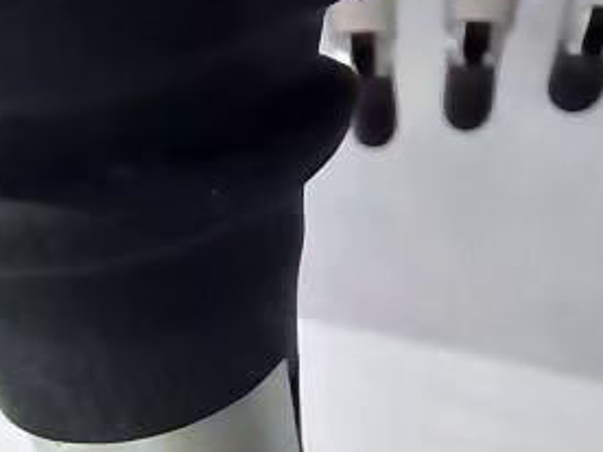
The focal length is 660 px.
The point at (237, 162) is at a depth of 0.063 metres.
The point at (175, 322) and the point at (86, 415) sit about 0.016 metres from each other.
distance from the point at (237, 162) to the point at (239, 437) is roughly 0.036 metres
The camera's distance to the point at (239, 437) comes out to 0.081 metres.
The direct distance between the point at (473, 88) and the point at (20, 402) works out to 0.121 metres.
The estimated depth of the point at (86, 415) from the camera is 0.076 metres.
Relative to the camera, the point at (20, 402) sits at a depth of 0.078 metres.
